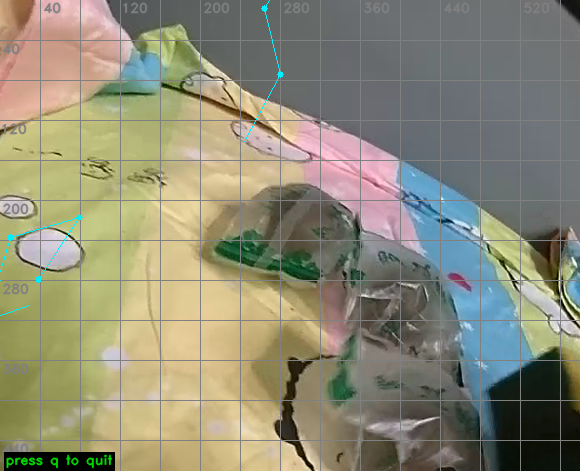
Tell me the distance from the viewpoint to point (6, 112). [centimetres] 30.1 cm
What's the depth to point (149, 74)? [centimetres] 45.2 cm
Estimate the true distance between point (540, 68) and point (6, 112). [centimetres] 57.4 cm
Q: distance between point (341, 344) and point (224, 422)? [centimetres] 10.3 cm
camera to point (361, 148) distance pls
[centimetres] 54.0 cm
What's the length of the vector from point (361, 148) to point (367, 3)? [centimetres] 16.6 cm
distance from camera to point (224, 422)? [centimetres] 21.2 cm
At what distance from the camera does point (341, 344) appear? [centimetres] 29.2 cm
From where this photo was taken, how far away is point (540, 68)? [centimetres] 54.1 cm
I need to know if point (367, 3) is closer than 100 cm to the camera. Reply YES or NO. YES
